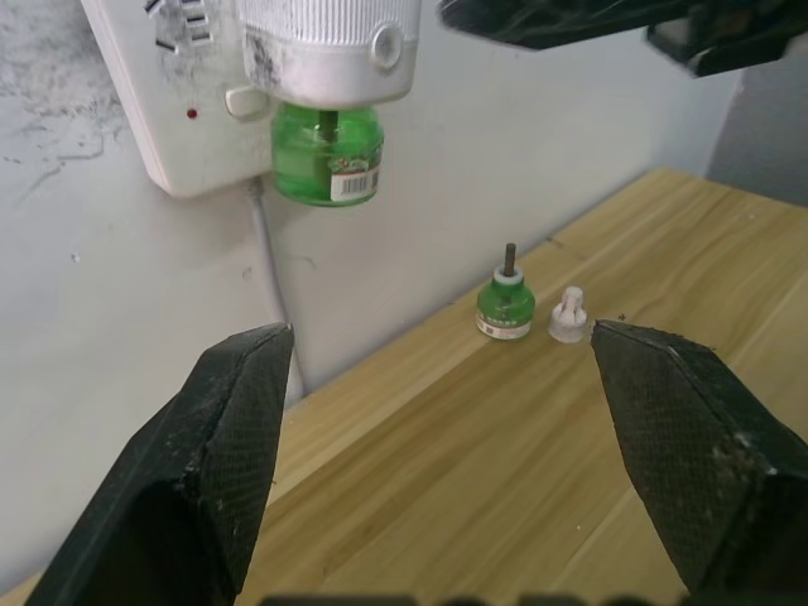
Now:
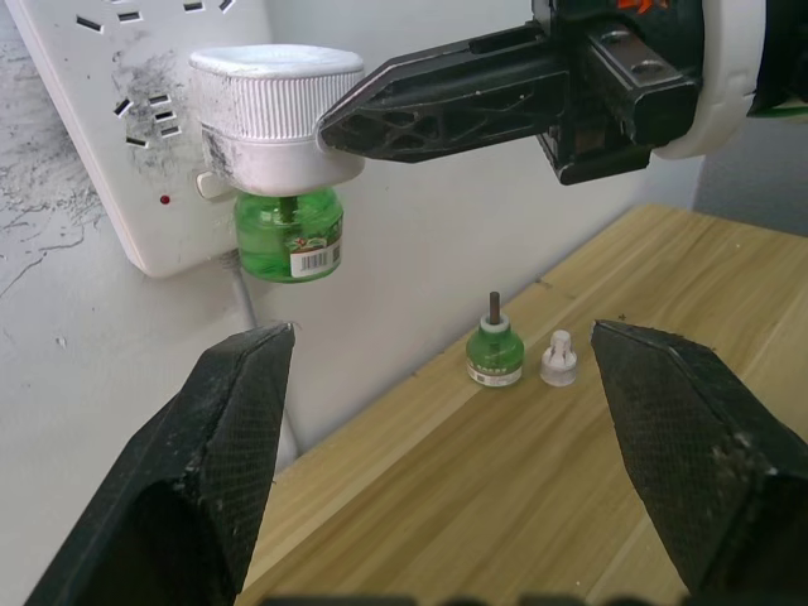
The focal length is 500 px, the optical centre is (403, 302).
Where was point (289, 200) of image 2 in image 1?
[333, 116]
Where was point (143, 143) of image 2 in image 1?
[172, 48]
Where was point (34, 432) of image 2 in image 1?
[47, 350]
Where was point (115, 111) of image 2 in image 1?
[146, 9]
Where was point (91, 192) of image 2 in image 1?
[113, 100]
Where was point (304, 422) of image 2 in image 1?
[312, 363]
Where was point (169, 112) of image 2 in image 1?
[202, 17]
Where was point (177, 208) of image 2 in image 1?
[204, 125]
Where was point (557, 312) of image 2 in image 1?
[568, 271]
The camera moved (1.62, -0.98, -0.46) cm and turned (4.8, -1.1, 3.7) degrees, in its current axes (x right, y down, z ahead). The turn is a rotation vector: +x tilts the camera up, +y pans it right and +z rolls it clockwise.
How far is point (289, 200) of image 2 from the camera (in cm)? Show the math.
Same point in image 1: (333, 116)
Lens distortion: small
Corrected for the turn = (333, 116) rotated by (-4.8, 1.1, -3.7) degrees = (334, 167)
Shift in x = 334 − 289 = 45 px
Pixels from centre = 334 − 403 = -69 px
Depth = (focal length × move right − pixels from centre × move ahead) / shift = (500 × 1.62 − (-69) × (-0.46)) / 45 = (810 − 31.74) / 45 = 778.26 / 45 = 17.3 cm
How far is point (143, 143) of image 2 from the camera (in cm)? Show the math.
Same point in image 1: (172, 48)
Lens distortion: small
Corrected for the turn = (172, 48) rotated by (-4.8, 1.1, -3.7) degrees = (178, 115)
Shift in x = 178 − 143 = 35 px
Pixels from centre = 178 − 403 = -225 px
Depth = (focal length × move right − pixels from centre × move ahead) / shift = (500 × 1.62 − (-225) × (-0.46)) / 35 = (810 − 103.5) / 35 = 706.5 / 35 = 20.2 cm
